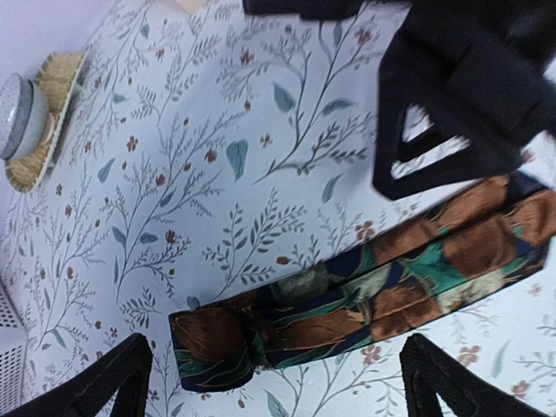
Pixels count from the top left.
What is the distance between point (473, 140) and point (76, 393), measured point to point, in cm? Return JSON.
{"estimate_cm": 14.9}
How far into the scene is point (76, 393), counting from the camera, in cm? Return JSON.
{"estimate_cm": 5.3}
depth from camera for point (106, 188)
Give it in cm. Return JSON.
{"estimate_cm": 27.9}
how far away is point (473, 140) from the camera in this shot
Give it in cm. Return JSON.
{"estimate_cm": 9.3}
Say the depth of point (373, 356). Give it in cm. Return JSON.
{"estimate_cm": 18.3}
